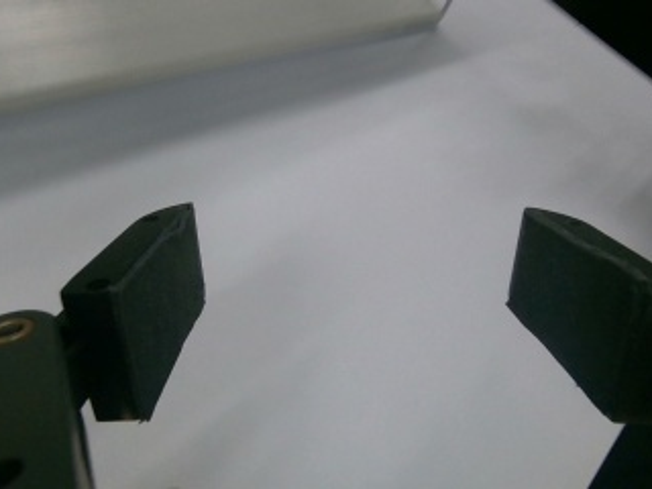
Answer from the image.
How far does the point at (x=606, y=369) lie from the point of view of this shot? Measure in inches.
approx. 3.1in
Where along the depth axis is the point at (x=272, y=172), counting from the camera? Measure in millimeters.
approx. 244mm
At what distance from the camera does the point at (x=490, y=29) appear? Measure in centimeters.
approx. 43.6cm
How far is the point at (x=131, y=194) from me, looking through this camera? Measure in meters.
approx. 0.209m
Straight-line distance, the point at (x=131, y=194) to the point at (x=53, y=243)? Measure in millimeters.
approx. 40mm
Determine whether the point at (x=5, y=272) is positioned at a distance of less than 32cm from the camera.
yes
